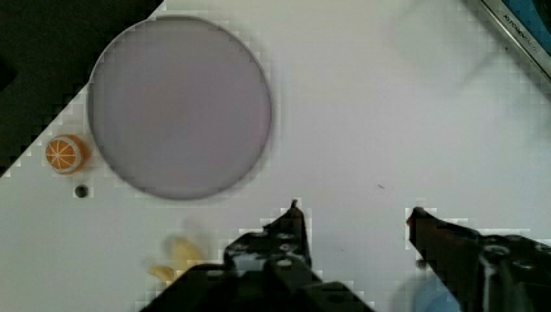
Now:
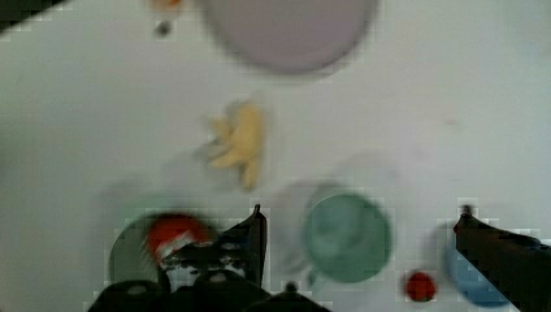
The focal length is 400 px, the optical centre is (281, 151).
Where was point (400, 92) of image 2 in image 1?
out of view
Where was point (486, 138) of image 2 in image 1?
out of view
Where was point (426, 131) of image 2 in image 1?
out of view
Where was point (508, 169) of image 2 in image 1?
out of view
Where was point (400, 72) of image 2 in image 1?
out of view
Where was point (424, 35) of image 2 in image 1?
out of view
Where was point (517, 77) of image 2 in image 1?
out of view
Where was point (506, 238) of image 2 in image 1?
on the gripper
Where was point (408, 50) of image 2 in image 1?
out of view
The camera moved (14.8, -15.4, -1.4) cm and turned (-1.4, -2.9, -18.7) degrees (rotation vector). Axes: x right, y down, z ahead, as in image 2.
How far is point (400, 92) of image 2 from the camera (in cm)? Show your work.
In image 1: out of view, so can't triangulate
Depth by eye ≈ 56.1 cm
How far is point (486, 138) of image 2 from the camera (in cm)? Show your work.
In image 1: out of view, so can't triangulate
Depth by eye ≈ 55.6 cm
